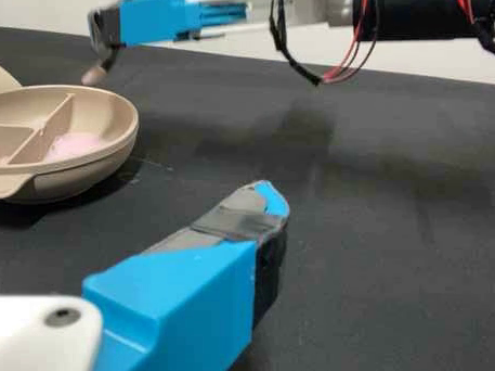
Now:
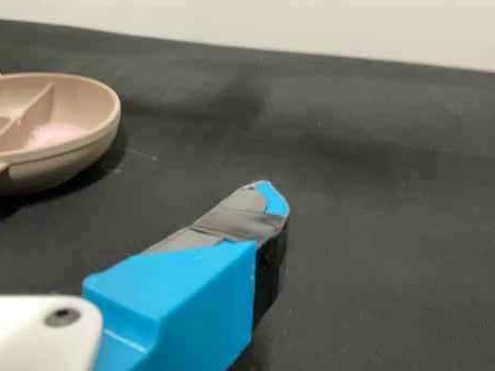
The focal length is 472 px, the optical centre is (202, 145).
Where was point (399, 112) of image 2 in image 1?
[411, 125]
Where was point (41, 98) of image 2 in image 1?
[62, 109]
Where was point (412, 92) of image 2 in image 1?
[424, 106]
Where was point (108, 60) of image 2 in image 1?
[125, 71]
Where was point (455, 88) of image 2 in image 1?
[467, 102]
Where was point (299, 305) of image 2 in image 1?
[314, 315]
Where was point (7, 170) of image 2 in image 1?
[31, 181]
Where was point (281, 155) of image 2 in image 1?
[295, 167]
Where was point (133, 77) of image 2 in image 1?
[149, 89]
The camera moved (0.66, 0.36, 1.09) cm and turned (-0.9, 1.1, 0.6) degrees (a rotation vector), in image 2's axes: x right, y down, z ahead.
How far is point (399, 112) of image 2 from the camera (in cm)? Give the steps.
Match in image 1: (411, 125)
Lens distortion: small
Without the rotation = (411, 125) rotated by (0.9, -1.1, -0.6) degrees = (400, 116)
Parallax in y = 116 - 112 = 4 px, too small to triangulate
Depth by eye ~ 50.4 cm
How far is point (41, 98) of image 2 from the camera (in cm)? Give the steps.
Match in image 1: (62, 109)
Lens distortion: small
Without the rotation = (62, 109) rotated by (0.9, -1.1, -0.6) degrees = (51, 103)
Parallax in x = 51 - 41 = 10 px
Pixels from centre = 51 - 202 = -151 px
Depth = (focal length * move right - pixels from centre * move ahead) / parallax = (472 * 0.66 - (-151) * 1.09) / 10 = (311.52 - (-164.59)) / 10 = 476.11 / 10 = 47.6 cm
